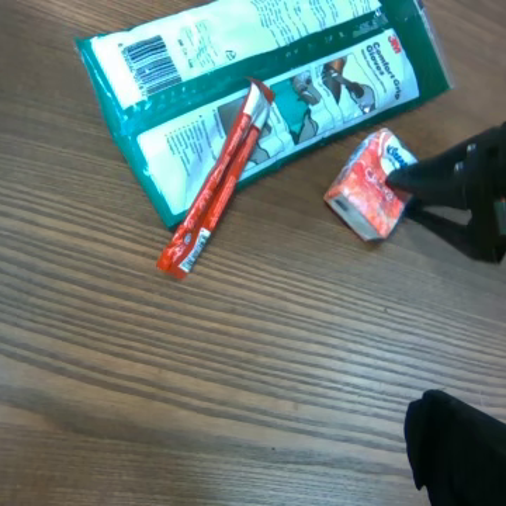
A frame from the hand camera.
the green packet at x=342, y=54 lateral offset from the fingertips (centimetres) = right by 11.4
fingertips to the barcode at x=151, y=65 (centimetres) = 27.4
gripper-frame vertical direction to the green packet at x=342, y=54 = up
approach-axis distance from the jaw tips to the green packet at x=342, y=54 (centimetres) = 32.2
